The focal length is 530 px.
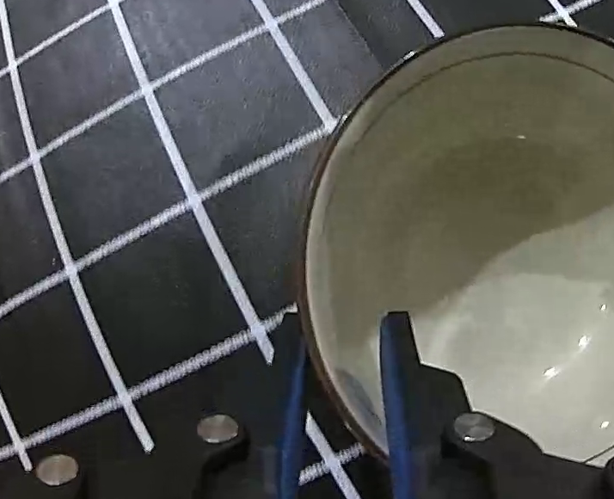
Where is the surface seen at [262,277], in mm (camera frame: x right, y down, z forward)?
(-14, 9, 166)

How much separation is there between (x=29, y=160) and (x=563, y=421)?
0.654 feet

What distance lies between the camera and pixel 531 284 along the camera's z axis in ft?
0.461

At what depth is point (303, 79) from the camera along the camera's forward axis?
0.175 m

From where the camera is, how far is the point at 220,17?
18.3 cm

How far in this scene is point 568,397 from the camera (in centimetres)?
12.6

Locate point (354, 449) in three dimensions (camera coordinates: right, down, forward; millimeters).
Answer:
(14, 62, 155)

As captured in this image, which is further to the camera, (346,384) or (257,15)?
(257,15)

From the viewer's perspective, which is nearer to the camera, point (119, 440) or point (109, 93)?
point (119, 440)

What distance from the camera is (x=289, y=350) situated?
4.09 inches

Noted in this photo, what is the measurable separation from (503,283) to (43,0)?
0.216 m

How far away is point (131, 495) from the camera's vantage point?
0.071 metres

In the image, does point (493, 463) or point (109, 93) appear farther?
point (109, 93)

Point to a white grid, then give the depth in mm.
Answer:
(76, 144), 179 mm

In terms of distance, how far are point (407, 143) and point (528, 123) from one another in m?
0.035

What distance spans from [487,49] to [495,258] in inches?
2.35

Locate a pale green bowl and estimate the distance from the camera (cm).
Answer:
(506, 246), 14.3 cm

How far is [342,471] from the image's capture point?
0.154 m

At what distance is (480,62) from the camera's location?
0.117 metres
